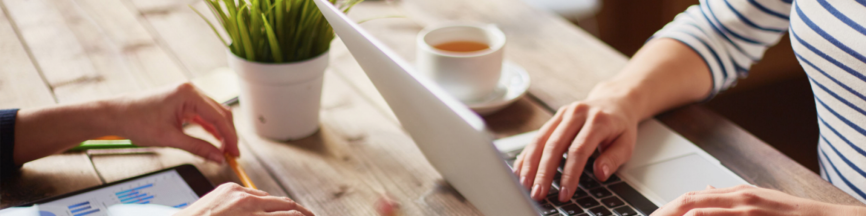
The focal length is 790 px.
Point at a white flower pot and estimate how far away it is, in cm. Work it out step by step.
Pixel: (281, 95)
Edges: (229, 66), (318, 111)
Apparent span = √((318 − 229)² + (111 − 66)²) = 100 px
Actual span ≈ 9.2 cm
Distance = focal length × actual span ÷ apparent span = 790 × 9.2 ÷ 100 = 72.7 cm
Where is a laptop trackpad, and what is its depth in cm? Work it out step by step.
Pixel: (682, 176)
Edges: (629, 174), (739, 180)
Apparent span = √((739 − 629)² + (180 − 174)²) = 110 px
Actual span ≈ 9.4 cm
Distance = focal length × actual span ÷ apparent span = 790 × 9.4 ÷ 110 = 67.5 cm
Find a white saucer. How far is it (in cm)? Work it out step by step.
Pixel: (503, 90)
Edges: (477, 113), (526, 70)
Apparent span = √((526 − 477)² + (113 − 70)²) = 65 px
Actual span ≈ 6.7 cm
Distance = focal length × actual span ÷ apparent span = 790 × 6.7 ÷ 65 = 81.4 cm
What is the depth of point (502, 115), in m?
0.807
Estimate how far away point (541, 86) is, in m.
0.865
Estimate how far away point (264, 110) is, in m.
0.733
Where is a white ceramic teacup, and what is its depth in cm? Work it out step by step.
Pixel: (461, 64)
Edges: (417, 44), (501, 72)
Apparent span = √((501 − 417)² + (72 − 44)²) = 89 px
Actual span ≈ 8.6 cm
Distance = focal length × actual span ÷ apparent span = 790 × 8.6 ÷ 89 = 76.3 cm
